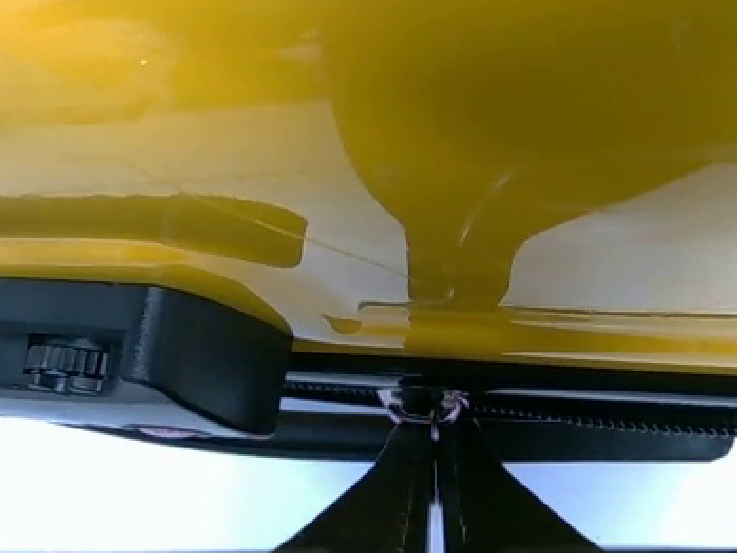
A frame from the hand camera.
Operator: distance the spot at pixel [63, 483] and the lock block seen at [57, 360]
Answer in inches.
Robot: 9.3
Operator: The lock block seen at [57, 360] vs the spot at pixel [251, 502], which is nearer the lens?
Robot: lock block seen at [57, 360]
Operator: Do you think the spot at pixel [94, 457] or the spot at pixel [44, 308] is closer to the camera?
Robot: spot at pixel [44, 308]
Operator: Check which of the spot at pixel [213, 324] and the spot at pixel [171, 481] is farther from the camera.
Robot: spot at pixel [171, 481]
